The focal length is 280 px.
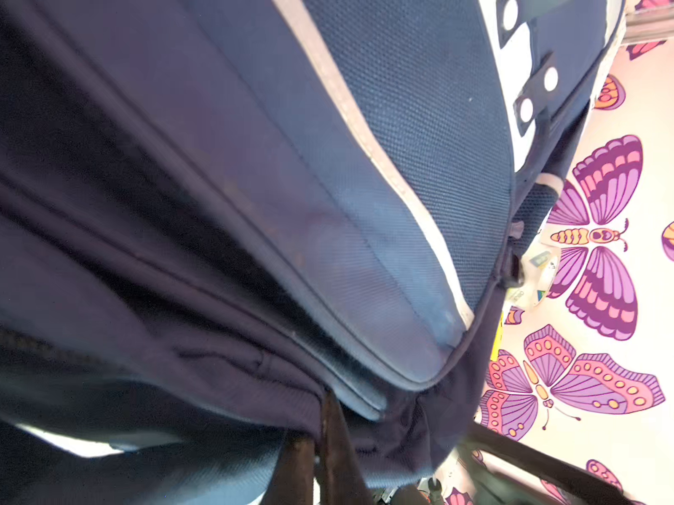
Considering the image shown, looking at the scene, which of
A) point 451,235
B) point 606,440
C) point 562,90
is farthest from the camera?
point 606,440

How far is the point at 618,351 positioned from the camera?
51.7 centimetres

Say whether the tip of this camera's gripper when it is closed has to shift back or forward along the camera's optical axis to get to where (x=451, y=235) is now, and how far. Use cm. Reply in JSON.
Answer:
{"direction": "forward", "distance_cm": 2.8}

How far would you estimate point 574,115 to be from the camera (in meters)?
0.224

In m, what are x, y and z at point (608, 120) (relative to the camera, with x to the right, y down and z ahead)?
(0.503, -0.232, 0.564)

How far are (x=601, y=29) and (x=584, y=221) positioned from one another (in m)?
0.479

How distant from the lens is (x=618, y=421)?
509 mm

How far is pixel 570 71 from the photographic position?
0.186m

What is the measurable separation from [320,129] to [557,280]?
676mm

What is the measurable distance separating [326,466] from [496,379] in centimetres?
68.7

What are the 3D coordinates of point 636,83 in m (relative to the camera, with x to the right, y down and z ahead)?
(0.535, -0.283, 0.545)

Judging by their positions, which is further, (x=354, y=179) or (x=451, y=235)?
(x=451, y=235)

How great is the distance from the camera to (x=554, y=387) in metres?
0.568

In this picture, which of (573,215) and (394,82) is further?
(573,215)

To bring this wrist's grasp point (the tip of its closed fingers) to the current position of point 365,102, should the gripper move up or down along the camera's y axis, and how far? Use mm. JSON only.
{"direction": "up", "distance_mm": 86}

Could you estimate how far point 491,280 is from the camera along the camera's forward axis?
162 mm

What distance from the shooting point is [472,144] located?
0.119 meters

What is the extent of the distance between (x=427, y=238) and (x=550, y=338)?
0.625 m

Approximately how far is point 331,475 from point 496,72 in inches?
5.77

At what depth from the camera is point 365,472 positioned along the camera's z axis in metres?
0.104

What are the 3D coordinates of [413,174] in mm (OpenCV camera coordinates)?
(25, -25, 97)

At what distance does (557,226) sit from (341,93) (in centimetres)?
68.1

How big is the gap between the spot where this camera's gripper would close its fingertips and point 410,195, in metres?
0.074

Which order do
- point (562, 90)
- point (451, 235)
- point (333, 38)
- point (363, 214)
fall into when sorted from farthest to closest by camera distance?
point (562, 90) > point (451, 235) > point (363, 214) > point (333, 38)

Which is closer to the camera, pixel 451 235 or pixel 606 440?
pixel 451 235

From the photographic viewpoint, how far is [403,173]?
93 mm

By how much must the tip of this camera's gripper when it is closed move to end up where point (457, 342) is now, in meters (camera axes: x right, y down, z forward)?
(0.067, -0.008, 0.051)
